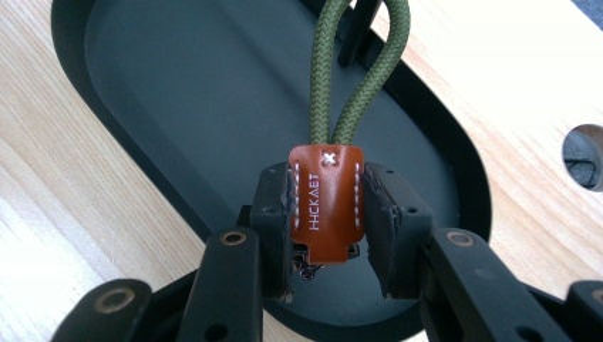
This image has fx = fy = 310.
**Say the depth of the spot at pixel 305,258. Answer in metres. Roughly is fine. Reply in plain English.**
The depth at the spot at pixel 305,258 is 0.10 metres.

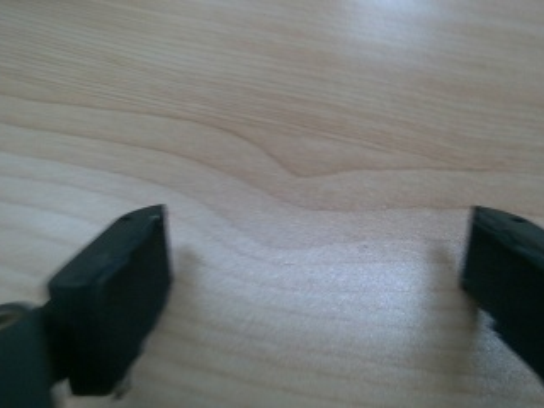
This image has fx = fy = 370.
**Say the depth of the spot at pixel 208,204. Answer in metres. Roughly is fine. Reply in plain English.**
The depth at the spot at pixel 208,204 is 0.11 metres.

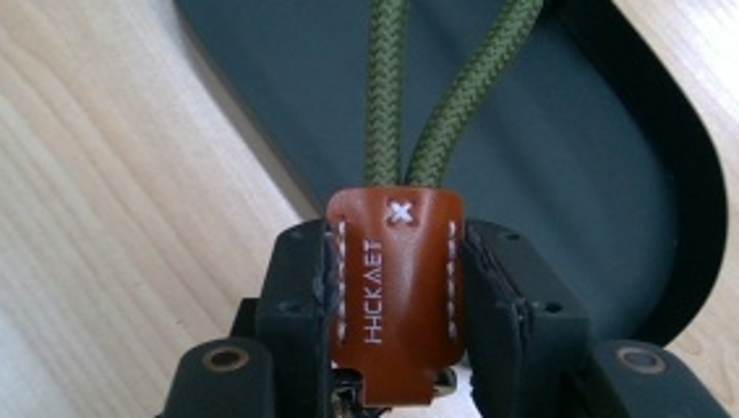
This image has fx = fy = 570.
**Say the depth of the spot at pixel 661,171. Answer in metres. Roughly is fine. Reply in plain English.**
The depth at the spot at pixel 661,171 is 0.27 metres.

